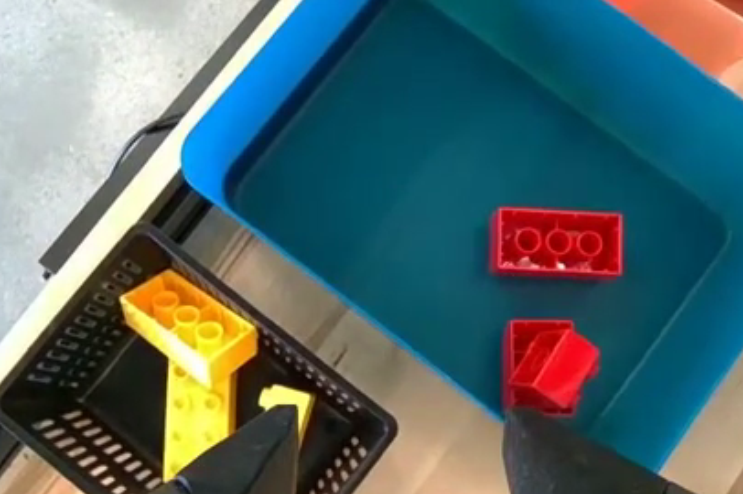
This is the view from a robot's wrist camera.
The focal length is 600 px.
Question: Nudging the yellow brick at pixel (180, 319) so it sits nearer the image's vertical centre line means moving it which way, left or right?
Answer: right

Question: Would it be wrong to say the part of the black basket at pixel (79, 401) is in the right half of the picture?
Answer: yes

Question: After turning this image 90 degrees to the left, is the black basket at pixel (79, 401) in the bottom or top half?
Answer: bottom

